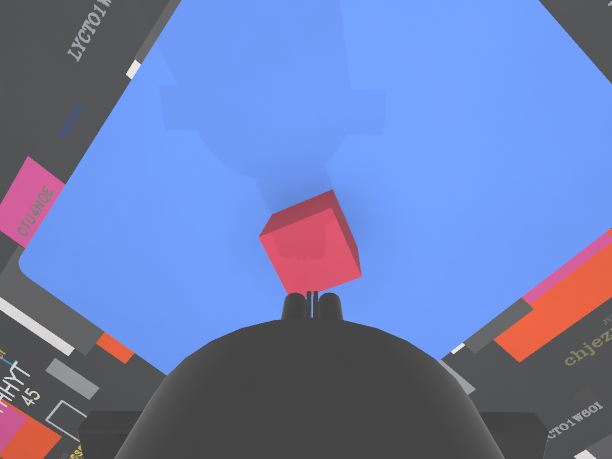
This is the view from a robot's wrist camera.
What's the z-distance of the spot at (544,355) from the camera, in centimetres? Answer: Roughly 20.5 centimetres.
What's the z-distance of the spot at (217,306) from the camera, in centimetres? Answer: Roughly 21.3 centimetres.
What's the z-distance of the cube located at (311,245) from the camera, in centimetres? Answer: Roughly 15.8 centimetres.
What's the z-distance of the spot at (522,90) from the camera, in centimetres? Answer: Roughly 16.2 centimetres.
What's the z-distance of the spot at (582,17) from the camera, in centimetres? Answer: Roughly 15.1 centimetres.
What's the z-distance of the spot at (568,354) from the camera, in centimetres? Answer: Roughly 20.4 centimetres.
